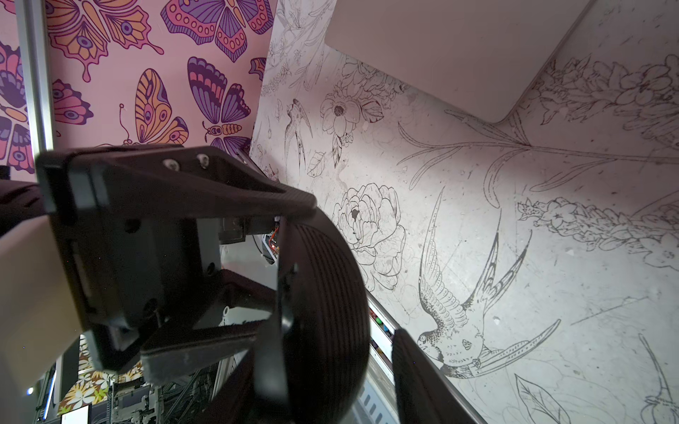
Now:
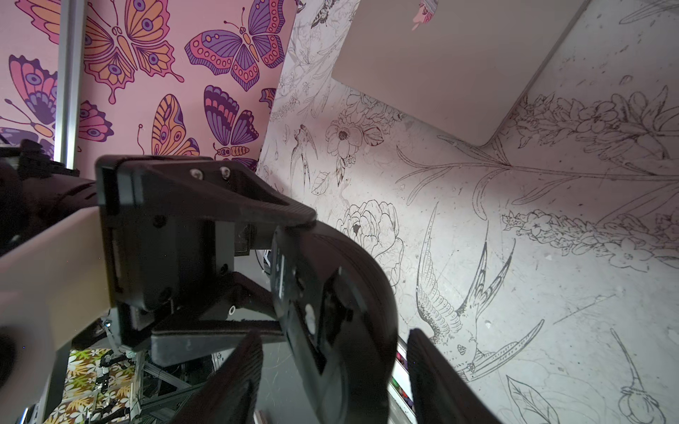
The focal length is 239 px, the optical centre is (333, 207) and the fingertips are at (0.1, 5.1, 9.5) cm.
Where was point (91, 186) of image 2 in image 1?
[30, 190]
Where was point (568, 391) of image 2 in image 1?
[583, 395]
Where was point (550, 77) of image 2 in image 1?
[586, 35]
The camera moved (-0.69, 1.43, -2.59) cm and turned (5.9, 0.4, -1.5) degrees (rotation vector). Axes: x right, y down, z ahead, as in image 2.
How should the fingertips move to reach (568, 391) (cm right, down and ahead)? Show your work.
In image 1: (583, 395)
Lens distortion: small
With the camera's turn undone = (583, 395) rotated by (-5.9, -0.4, 1.5) degrees = (597, 444)
Parallax in y = 444 − 391 = 53 px
Pixels from centre = 444 − 207 = 237 px
Depth = (focal length × move down − pixels from centre × move ahead) ÷ parallax = (239 × 1.43 − 237 × (-2.59)) ÷ 53 = (341.77 − (-613.83)) ÷ 53 = 955.6 ÷ 53 = 18.0 cm
Right of the camera ≈ 17.7 cm
Down from the camera ≈ 13.0 cm
Offset = (right, down, depth) − fingertips = (17.7, 13.0, 18.0) − (0.1, 5.1, 9.5) = (17.6, 7.9, 8.5) cm
Would closing now pinch that exact spot? no
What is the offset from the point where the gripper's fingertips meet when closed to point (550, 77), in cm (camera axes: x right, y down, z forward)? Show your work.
In image 1: (586, 35)
Lens distortion: small
With the camera's turn undone = (586, 35) rotated by (-5.9, -0.4, 1.5) degrees = (571, 77)
Parallax in x = 571 − 550 = 21 px
Pixels from centre = 571 − 333 = 238 px
Depth = (focal length × move right − pixels from centre × move ahead) ÷ parallax = (239 × (-0.69) − 238 × (-2.59)) ÷ 21 = (-164.91 − (-616.42)) ÷ 21 = 451.51 ÷ 21 = 21.5 cm
Right of the camera ≈ 19.6 cm
Down from the camera ≈ -10.9 cm
Offset = (right, down, depth) − fingertips = (19.6, -10.9, 21.5) − (0.1, 5.1, 9.5) = (19.5, -16.0, 12.0) cm
Would closing now pinch that exact spot? no
